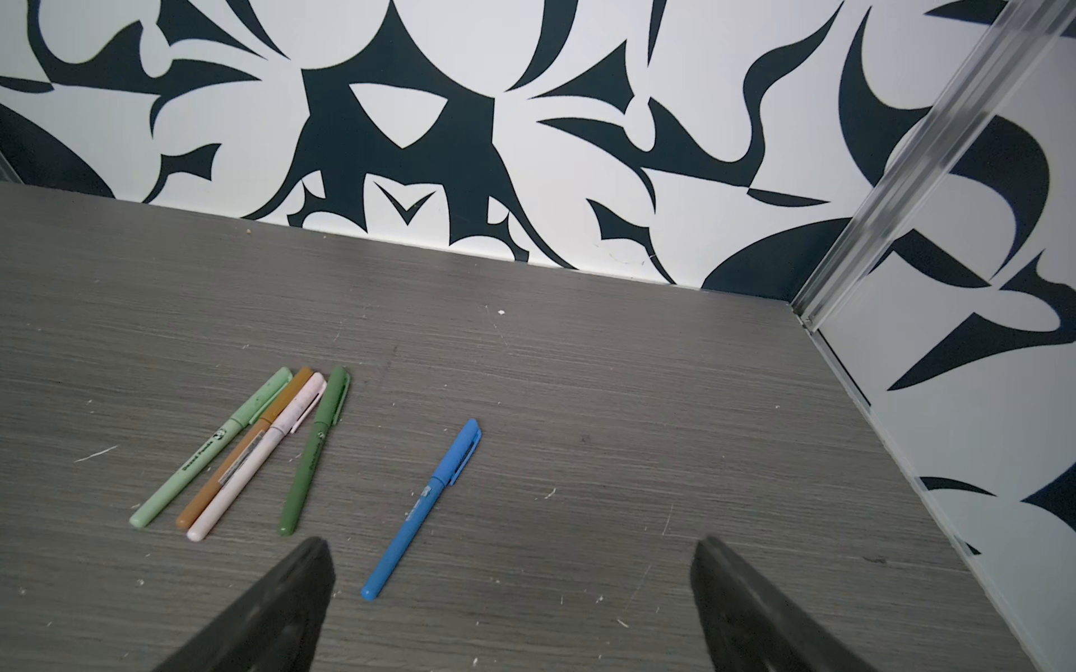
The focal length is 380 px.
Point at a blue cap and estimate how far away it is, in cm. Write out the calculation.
Pixel: (463, 451)
Opposite edges: (441, 481), (478, 424)
Size in the image = √((478 − 441)² + (481 − 424)²) = 68 px
True size ≈ 5.2 cm
Depth = focal length × true size ÷ size in the image = 380 × 5.2 ÷ 68 = 29.1 cm
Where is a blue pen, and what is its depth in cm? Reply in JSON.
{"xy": [422, 505], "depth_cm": 27.4}
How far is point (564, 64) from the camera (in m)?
0.419
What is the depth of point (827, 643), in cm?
6.1
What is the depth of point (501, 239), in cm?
55.5
